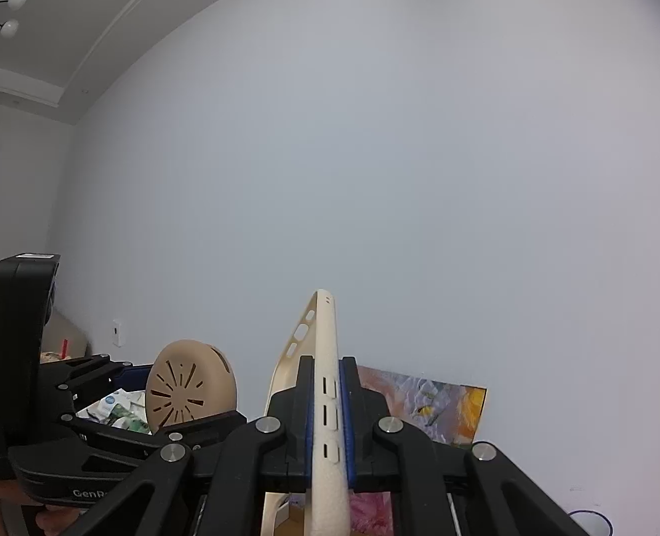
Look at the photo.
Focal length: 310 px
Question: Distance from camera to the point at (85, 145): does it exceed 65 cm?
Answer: Yes

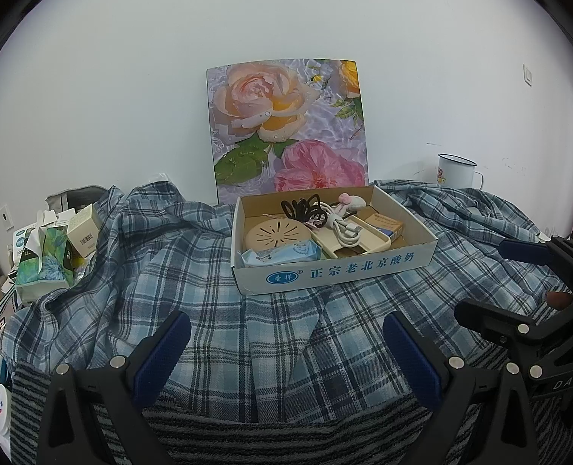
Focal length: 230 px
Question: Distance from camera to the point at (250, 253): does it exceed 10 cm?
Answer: Yes

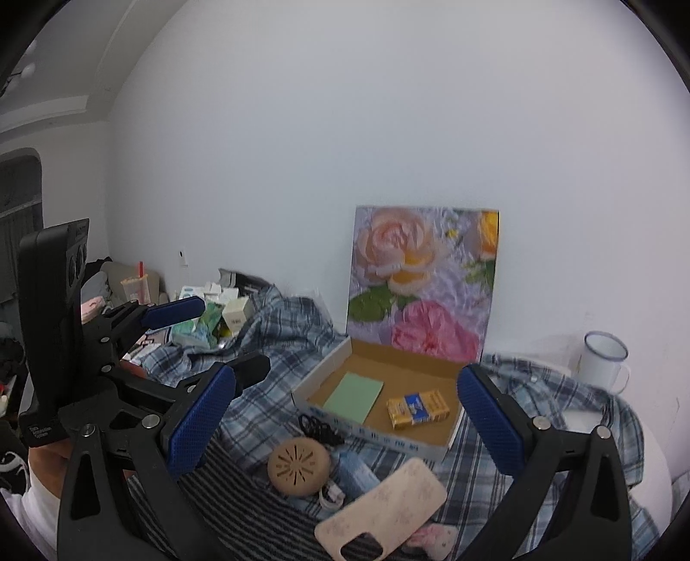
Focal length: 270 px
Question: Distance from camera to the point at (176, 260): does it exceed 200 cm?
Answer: No

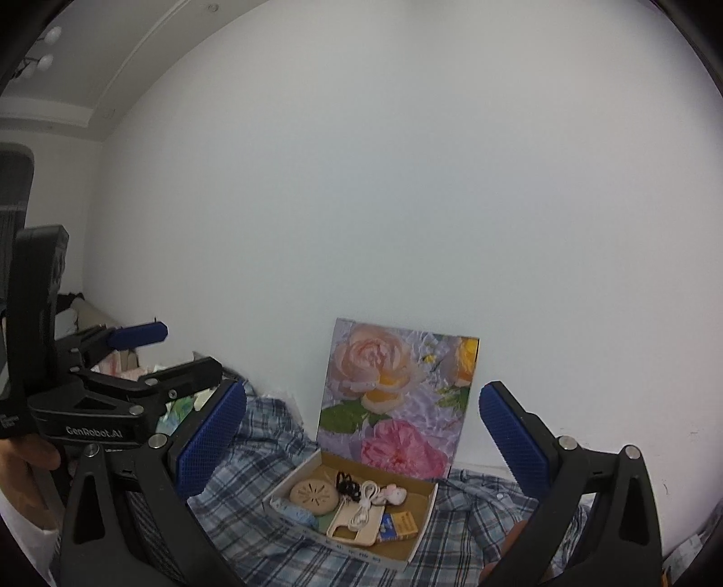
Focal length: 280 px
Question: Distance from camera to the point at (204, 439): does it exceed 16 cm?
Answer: No

